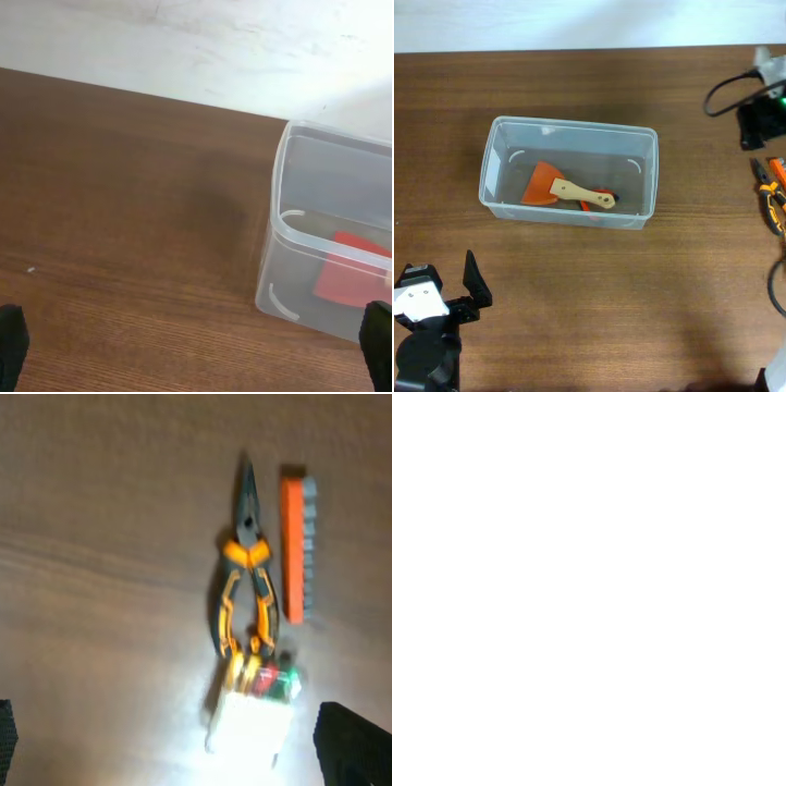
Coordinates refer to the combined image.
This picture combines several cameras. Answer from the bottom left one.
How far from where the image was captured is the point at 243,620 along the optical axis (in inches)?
13.04

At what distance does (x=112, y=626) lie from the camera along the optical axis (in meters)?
0.322

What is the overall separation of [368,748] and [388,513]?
28.3 cm

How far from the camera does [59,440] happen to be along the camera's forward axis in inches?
10.54

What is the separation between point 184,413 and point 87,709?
288mm

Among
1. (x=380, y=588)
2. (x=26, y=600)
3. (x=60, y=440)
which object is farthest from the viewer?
(x=380, y=588)

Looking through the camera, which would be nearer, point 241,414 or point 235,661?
point 241,414

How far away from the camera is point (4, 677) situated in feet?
1.087

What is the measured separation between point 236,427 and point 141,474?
8.2 centimetres

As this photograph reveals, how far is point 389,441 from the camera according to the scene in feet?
0.955

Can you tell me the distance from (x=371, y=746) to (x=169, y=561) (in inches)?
9.72

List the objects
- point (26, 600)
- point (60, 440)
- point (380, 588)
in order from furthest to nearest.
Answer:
point (380, 588) → point (26, 600) → point (60, 440)

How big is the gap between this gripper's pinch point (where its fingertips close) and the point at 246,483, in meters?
0.225

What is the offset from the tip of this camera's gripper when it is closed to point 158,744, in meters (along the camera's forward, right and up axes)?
(0.277, -0.031, -0.130)

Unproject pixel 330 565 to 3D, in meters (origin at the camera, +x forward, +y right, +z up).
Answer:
(0.320, 0.116, 0.021)

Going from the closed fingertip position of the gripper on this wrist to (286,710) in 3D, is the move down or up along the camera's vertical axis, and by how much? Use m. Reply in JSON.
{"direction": "down", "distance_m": 0.075}

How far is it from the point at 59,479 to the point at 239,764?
0.339 m

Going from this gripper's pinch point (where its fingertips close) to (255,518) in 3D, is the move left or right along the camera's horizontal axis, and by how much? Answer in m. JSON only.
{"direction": "right", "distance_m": 0.056}

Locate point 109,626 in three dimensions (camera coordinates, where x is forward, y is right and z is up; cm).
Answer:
(32.2, -8.1, -3.4)

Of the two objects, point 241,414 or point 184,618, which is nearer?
point 241,414

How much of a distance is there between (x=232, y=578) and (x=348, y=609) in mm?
118

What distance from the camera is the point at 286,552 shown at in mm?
300

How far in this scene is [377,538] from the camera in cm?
31.6

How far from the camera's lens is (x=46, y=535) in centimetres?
29.1

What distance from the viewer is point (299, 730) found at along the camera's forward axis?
37.7cm

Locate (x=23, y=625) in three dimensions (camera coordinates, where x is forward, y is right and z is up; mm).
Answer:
(315, -161, -33)

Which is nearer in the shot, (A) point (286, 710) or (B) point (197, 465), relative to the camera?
(B) point (197, 465)
